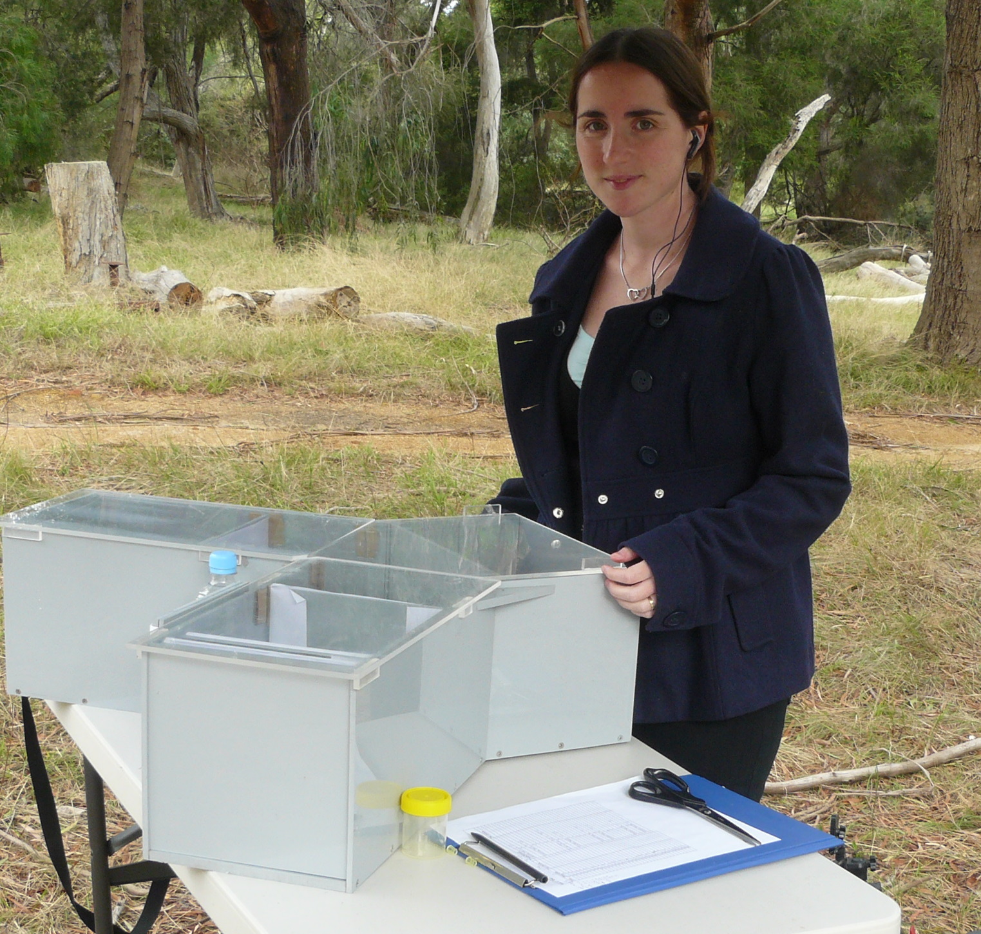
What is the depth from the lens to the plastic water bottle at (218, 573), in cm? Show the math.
Edge pixels: (216, 550), (202, 598)
Actual size across the view ≈ 6.2 cm
Size in the image = sqrt((216 - 202)^2 + (598 - 550)^2) = 50 px
Focal length ≈ 1080 px
Distance from the camera = focal length * actual size / size in the image = 1080 * 6.2 / 50 = 133.9 cm
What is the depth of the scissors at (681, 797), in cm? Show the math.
Edge pixels: (629, 789), (760, 841)
Actual size across the view ≈ 16.7 cm
Size in the image = sqrt((760 - 629)^2 + (841 - 789)^2) = 141 px
Distance from the camera = focal length * actual size / size in the image = 1080 * 16.7 / 141 = 127.9 cm
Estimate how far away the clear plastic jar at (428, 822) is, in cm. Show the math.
Edge pixels: (425, 786), (425, 858)
Actual size across the view ≈ 7.5 cm
Size in the image = 858 - 786 = 72 px
Distance from the camera = focal length * actual size / size in the image = 1080 * 7.5 / 72 = 112.5 cm
